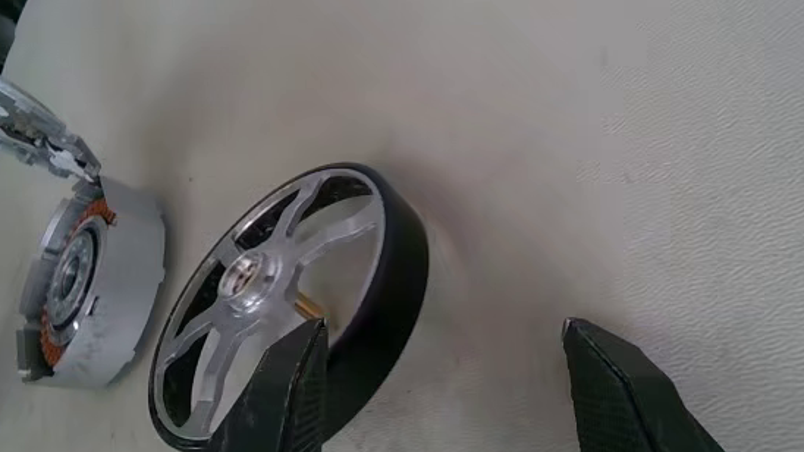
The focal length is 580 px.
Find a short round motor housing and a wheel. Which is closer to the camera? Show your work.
Short round motor housing: at (97, 269), depth: about 21.3 cm
Wheel: at (332, 247), depth: about 14.1 cm
Comparison: 14.1 < 21.3
Closer to the camera: wheel
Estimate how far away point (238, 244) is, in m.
0.159
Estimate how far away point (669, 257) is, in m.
0.102
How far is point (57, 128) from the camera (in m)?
0.228
